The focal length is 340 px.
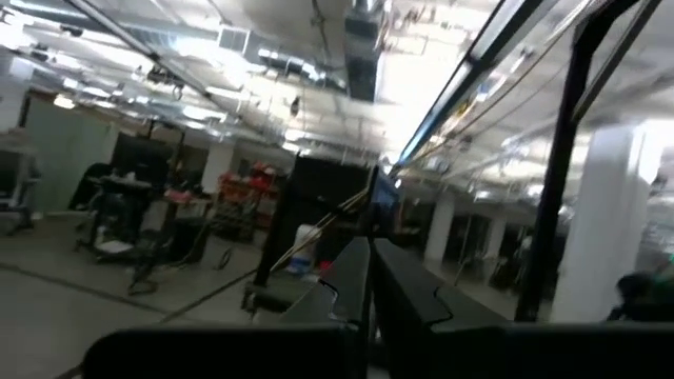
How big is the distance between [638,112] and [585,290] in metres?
1.696

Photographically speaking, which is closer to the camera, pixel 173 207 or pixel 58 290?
pixel 58 290

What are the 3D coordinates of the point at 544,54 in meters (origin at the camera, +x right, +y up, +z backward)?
(1.687, 1.139, -2.778)

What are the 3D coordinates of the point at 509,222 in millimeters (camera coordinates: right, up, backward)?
(2209, -392, -4433)

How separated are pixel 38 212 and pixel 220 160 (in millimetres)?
2135

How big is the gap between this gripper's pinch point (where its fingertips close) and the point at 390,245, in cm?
1.1

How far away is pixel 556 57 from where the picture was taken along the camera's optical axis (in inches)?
110.44

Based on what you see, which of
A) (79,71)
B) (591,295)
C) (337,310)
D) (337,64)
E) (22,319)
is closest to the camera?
(337,310)

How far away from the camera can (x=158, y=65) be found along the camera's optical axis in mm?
4345

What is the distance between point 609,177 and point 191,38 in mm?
4226

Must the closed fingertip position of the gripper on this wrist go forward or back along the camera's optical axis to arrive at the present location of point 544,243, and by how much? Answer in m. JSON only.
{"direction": "forward", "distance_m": 0.577}

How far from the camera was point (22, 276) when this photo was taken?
8.304ft

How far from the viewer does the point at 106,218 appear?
3.730 meters

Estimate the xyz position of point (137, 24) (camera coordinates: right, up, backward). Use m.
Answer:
(-2.070, 1.717, -3.449)

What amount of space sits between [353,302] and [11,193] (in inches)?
201.94

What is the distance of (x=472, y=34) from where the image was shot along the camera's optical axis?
2771 mm

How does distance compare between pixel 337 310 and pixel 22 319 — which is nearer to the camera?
pixel 337 310

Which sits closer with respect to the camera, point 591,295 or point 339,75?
point 591,295

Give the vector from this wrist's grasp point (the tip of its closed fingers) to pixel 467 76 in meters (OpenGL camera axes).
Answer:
(1.045, 0.985, -2.709)

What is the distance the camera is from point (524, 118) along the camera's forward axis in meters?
3.796

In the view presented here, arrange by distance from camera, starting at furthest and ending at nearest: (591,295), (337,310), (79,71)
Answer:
(79,71) → (591,295) → (337,310)

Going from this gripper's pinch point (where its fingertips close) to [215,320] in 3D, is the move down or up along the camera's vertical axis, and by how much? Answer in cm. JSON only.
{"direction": "down", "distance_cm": 92.6}

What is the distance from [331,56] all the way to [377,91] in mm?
725

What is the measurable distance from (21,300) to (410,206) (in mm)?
3865

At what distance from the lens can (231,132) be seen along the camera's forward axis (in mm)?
4766

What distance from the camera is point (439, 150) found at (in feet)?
14.891

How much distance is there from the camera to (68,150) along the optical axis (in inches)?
160.38
